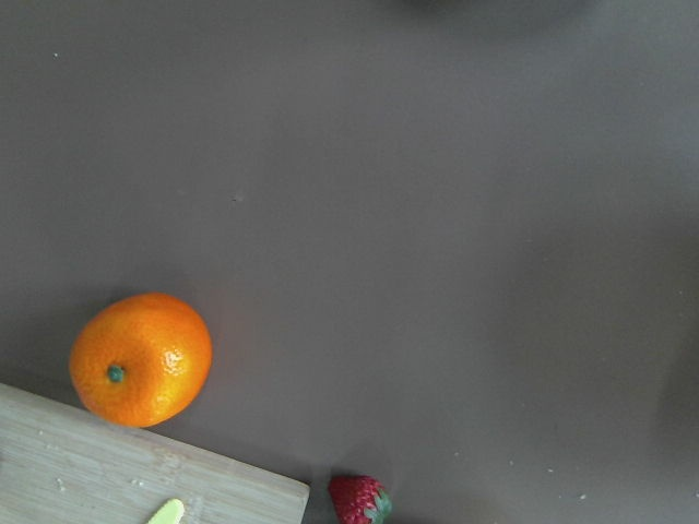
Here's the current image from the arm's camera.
Could you estimate how far point (237,164) is from the camera?

About 30.6 cm from the camera.

Depth to point (568,76), please.

About 28.6 cm.

What distance separates point (346,117) from the camera?

Roughly 29.8 cm from the viewpoint.

Kindly provide the distance between point (58,73) and point (380,140).

approx 20.4 cm

How far does point (346,117) sit from point (237,164)?

7.2 cm

Depth to point (99,467), please.

Estimated at 30.8 cm.

Let me know whether point (392,316) is farther from the camera than 40 cm. (Y/N)

N

How far is point (58,73) from where the picture was taken?

31.2 cm from the camera.

